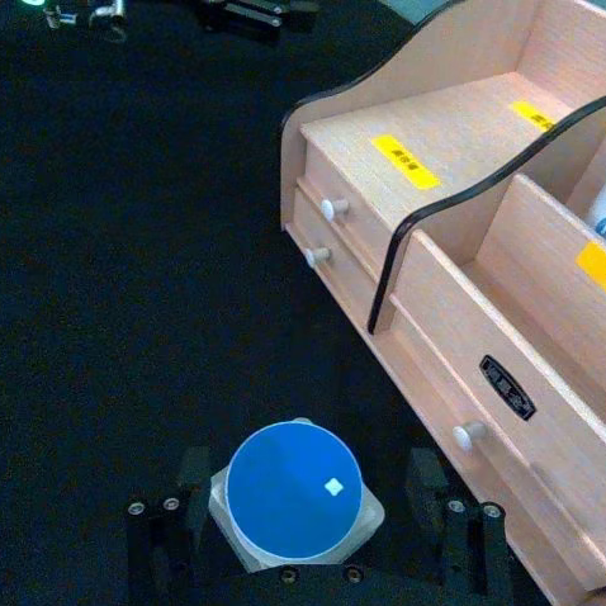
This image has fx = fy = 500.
Q: Is the breadth of the blue lid smaller than 3 centimetres? Return a boolean.
A: False
